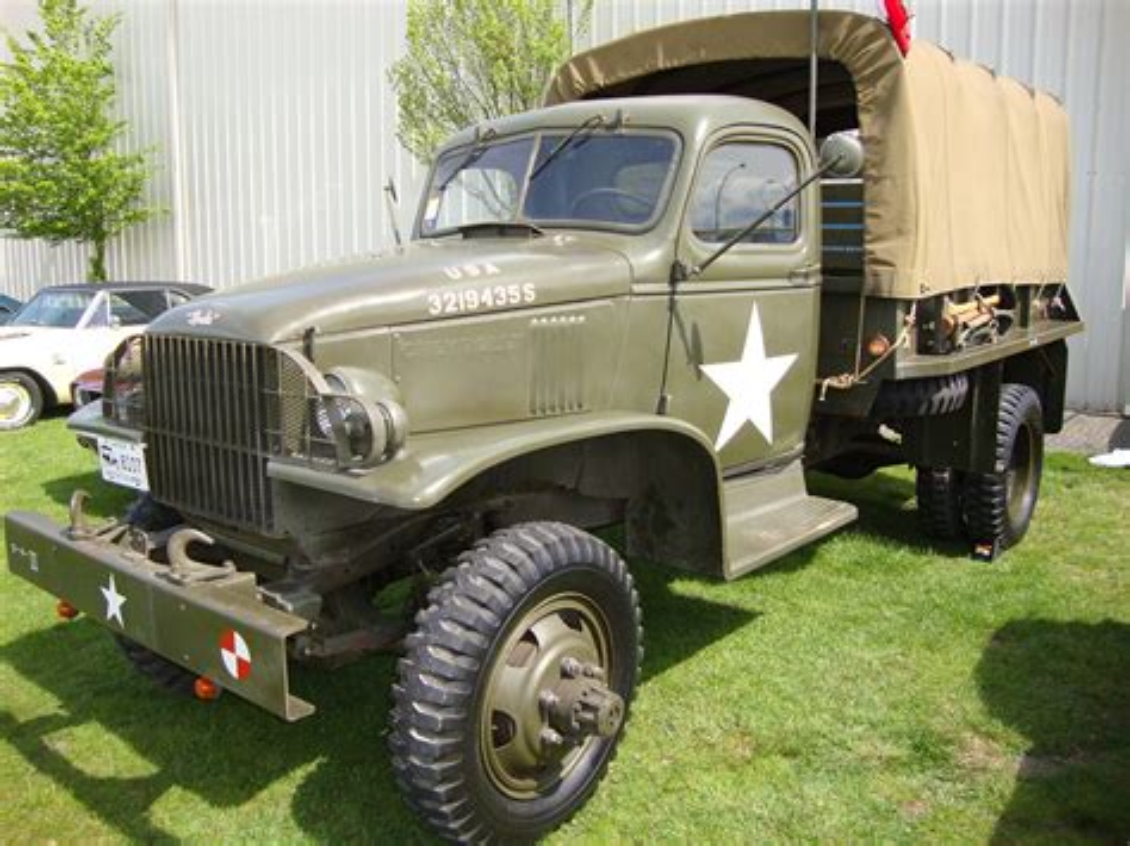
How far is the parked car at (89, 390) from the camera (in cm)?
733.6
